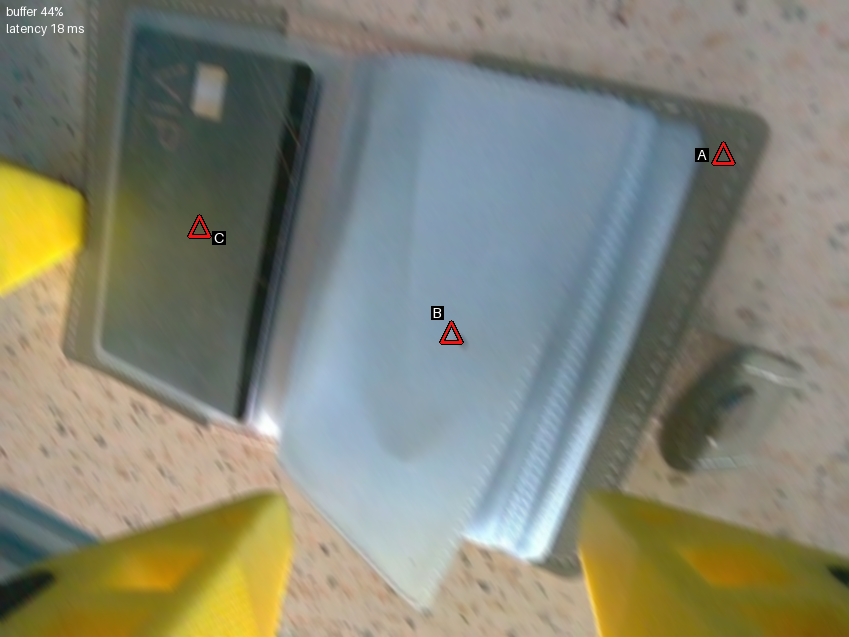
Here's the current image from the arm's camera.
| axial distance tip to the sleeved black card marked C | 5.4 centimetres |
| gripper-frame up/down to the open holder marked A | Up by 5.8 centimetres |
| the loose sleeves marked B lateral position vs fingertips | Right by 0.4 centimetres |
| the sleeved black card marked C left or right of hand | Left |
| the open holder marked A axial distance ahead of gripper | 3.5 centimetres |
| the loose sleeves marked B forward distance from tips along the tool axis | 2.8 centimetres |
